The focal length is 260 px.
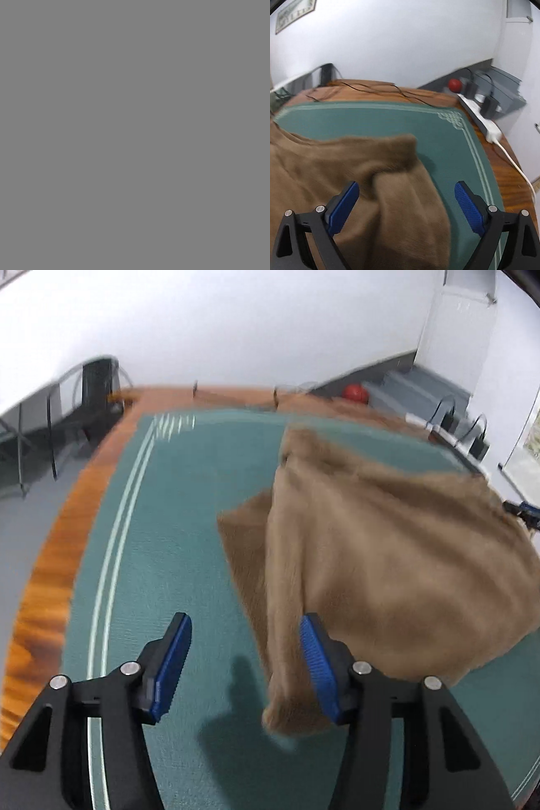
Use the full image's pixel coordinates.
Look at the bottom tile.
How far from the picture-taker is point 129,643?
14.8 cm

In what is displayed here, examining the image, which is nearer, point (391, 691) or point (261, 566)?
point (391, 691)

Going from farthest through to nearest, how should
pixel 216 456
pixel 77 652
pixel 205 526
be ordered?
pixel 216 456 > pixel 205 526 > pixel 77 652

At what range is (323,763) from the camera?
11.5 cm

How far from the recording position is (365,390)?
1.728 meters

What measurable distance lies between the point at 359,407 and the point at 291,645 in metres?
0.667

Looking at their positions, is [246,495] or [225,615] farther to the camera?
[246,495]

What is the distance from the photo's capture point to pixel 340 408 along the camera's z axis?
544 mm

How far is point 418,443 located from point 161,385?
1770 mm

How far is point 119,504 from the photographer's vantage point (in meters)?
0.234

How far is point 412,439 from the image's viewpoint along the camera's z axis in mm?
517

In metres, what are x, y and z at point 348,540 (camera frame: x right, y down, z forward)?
(0.056, 0.000, 0.176)

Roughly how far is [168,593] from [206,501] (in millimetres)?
109

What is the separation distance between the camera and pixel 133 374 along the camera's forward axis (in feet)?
4.514

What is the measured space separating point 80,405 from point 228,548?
2.058m

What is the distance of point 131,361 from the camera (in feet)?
4.239

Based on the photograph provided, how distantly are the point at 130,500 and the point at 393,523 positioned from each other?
259 mm

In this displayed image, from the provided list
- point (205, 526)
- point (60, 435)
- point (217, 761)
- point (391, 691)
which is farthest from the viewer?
point (60, 435)

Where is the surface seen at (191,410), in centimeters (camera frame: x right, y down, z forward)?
(-14.0, -24.1, 41.1)

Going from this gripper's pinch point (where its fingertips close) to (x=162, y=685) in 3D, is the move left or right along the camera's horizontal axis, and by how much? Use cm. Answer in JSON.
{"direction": "left", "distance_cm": 2.1}

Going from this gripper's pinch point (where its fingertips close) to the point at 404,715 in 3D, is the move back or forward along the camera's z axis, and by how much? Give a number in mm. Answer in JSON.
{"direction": "back", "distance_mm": 68}

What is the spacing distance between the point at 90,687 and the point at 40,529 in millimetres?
1608

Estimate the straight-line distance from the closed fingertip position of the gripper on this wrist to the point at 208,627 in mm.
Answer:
56

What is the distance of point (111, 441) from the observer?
0.322m

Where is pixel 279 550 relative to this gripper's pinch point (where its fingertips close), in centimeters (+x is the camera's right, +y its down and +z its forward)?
(1.8, -3.4, 4.2)

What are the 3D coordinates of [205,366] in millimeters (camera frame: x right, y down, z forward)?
(-426, -1254, 1487)
